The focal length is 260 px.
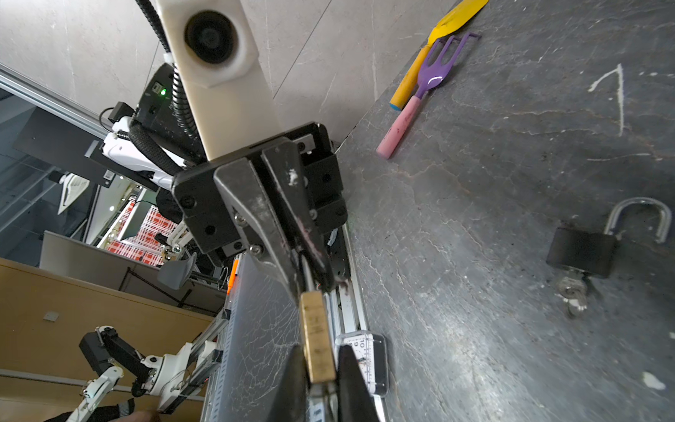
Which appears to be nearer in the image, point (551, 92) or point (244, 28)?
point (244, 28)

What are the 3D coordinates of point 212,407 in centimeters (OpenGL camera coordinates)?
(-29.1, -42.8, -58.2)

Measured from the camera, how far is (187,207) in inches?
5.51

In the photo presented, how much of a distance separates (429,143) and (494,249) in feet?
0.597

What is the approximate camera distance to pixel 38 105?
52.6 centimetres

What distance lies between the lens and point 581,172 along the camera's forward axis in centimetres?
22.6

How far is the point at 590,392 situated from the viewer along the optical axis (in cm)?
17.4

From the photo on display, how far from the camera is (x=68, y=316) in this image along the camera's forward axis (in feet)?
5.780

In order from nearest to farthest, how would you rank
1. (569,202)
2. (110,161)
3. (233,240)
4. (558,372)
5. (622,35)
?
(233,240)
(558,372)
(569,202)
(622,35)
(110,161)

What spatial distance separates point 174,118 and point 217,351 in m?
0.652

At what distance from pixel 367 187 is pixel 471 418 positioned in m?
0.322

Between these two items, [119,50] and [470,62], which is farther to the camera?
[119,50]

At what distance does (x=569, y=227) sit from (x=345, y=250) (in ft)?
0.921

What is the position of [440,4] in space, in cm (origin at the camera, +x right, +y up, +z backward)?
(21.6, 40.8, -55.7)

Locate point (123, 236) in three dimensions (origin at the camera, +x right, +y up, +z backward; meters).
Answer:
(-0.723, -0.080, -0.824)

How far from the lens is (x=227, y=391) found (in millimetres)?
555

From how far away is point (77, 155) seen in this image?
2.231 feet

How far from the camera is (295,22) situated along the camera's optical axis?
0.538 metres

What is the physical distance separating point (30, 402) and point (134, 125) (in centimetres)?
242.4

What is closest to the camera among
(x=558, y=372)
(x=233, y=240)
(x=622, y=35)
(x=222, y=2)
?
(x=222, y=2)

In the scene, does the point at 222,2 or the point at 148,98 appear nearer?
the point at 222,2

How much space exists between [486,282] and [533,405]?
0.087m

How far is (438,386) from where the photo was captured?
24.2 cm
